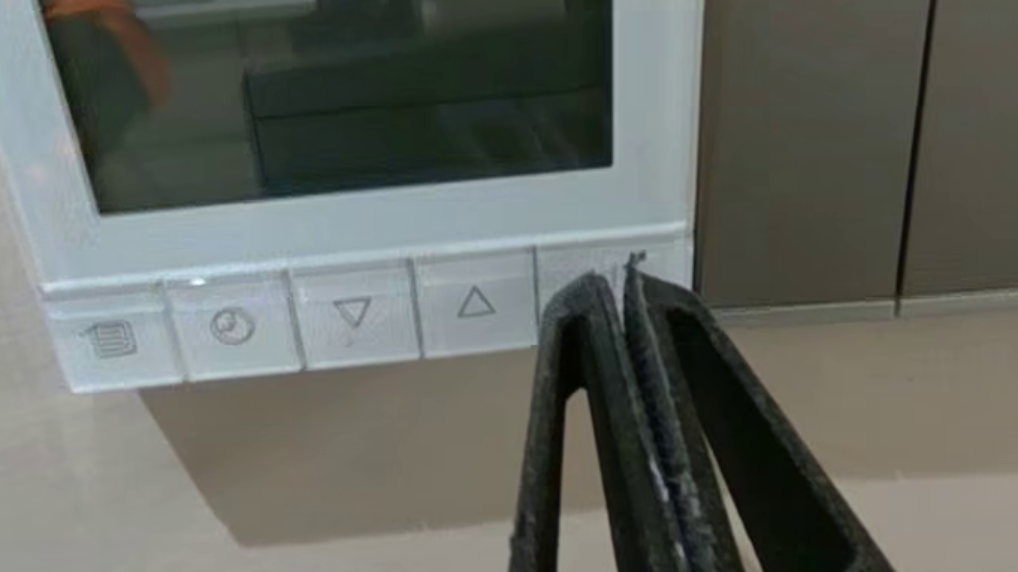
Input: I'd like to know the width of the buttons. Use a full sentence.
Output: The breadth of the buttons is about 1.5 cm.
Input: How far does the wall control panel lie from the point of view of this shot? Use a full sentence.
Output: The wall control panel is at a depth of 11.0 cm.
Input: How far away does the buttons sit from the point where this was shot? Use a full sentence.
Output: The camera sees the buttons at a depth of 12.4 cm.
